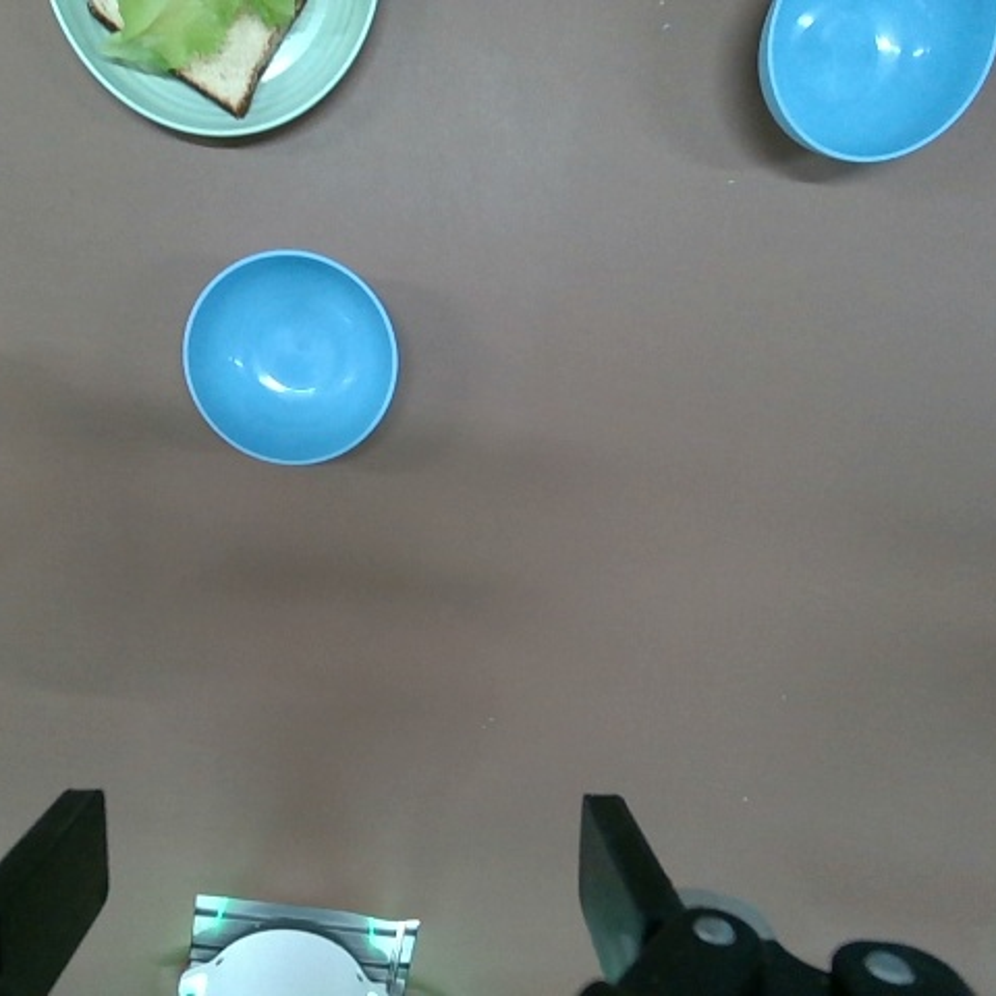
best vertical move in the frame to get closer to the blue bowl at x=289, y=337: up
In order to be centred horizontally, the blue bowl at x=289, y=337 would have to be shifted to the right.
